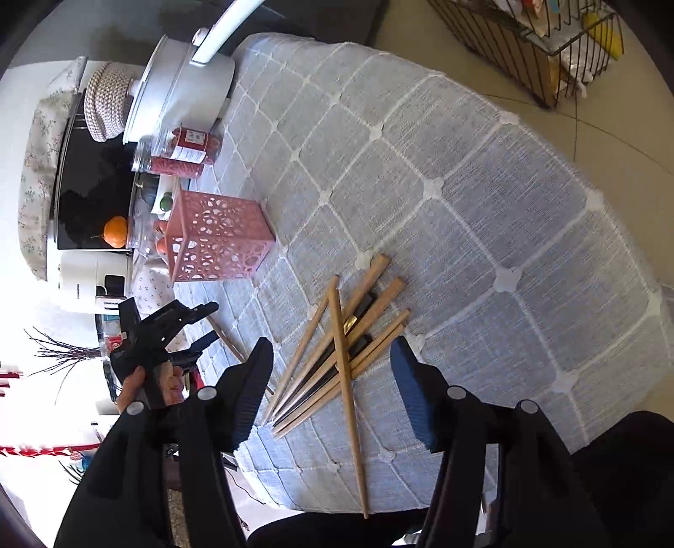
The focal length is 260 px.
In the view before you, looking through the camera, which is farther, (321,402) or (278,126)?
(278,126)

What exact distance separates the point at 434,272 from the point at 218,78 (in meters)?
0.479

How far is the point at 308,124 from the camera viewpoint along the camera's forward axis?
0.765 ft

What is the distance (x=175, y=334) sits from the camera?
0.293 meters

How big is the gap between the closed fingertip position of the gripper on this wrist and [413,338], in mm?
63

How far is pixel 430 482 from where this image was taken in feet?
0.476

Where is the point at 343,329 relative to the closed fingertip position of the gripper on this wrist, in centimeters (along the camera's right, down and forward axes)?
(0.8, 0.2, 7.1)

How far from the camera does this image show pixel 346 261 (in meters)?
0.204

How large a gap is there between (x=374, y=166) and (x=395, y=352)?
13.8 cm

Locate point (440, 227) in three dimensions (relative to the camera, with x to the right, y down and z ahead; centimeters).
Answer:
(6.7, -3.2, 15.0)

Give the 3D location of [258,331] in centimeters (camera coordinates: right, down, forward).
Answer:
(-9.0, 6.3, 30.2)

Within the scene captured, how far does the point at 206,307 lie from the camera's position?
1.127 feet

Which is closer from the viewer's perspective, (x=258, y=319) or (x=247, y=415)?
(x=247, y=415)

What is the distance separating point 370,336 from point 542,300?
0.123 m

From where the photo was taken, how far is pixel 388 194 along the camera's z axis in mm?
176

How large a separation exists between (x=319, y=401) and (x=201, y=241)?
0.184m

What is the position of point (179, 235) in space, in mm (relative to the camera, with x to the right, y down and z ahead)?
(-181, -52, 267)

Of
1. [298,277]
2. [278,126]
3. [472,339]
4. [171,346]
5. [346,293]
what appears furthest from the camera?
[171,346]

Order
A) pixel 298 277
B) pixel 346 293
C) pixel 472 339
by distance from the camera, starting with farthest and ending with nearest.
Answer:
pixel 298 277 → pixel 346 293 → pixel 472 339

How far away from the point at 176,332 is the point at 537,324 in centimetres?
37.2

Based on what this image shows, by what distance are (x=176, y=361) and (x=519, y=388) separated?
1.327ft

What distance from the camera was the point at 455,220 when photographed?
5.59 inches

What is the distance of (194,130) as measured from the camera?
0.349m

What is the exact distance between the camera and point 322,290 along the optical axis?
224 millimetres

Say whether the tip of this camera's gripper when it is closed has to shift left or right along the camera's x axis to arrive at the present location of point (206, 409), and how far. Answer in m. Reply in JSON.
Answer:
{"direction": "left", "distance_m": 0.041}

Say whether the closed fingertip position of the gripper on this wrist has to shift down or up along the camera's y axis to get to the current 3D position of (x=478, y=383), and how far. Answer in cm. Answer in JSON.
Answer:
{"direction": "down", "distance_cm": 2.7}
